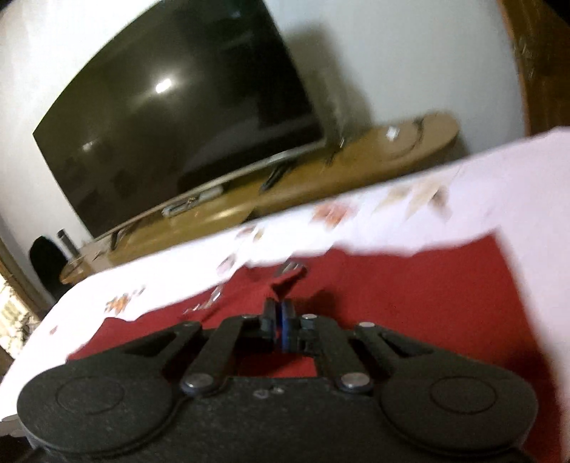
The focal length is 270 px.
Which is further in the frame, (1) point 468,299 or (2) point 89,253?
(2) point 89,253

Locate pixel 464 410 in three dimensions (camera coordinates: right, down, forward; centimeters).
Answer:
(4.0, 3.6, 3.9)

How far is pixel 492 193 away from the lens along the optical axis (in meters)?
0.264

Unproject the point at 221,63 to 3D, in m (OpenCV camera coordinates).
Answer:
(-0.178, -0.533, 0.642)

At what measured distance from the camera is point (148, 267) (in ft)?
1.540

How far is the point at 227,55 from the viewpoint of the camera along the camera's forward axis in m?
0.623

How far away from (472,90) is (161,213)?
145.0 cm

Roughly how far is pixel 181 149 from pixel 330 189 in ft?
1.709

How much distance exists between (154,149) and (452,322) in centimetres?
96.6

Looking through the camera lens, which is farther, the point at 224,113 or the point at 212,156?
the point at 212,156

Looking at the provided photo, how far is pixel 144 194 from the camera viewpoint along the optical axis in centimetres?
94.4

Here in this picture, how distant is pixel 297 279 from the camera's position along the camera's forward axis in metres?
0.279

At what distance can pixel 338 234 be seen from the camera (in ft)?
1.103

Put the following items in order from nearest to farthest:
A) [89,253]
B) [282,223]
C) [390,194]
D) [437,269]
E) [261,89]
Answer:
[437,269]
[390,194]
[282,223]
[261,89]
[89,253]

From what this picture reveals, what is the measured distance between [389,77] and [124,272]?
3.492 feet

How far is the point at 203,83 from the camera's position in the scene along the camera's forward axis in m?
0.682

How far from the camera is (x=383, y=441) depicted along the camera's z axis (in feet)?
0.122

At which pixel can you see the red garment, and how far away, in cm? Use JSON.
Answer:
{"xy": [409, 303], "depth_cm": 20.0}
